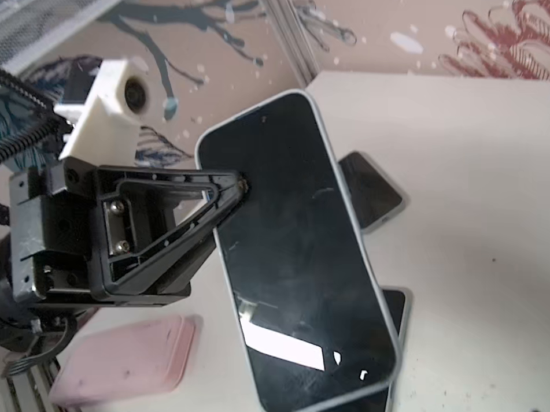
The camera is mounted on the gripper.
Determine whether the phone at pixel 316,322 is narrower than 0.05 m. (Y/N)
N

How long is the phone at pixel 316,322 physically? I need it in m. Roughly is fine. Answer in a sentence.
My estimate is 0.15 m.

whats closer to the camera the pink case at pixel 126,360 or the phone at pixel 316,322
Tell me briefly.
The phone, by the look of it.

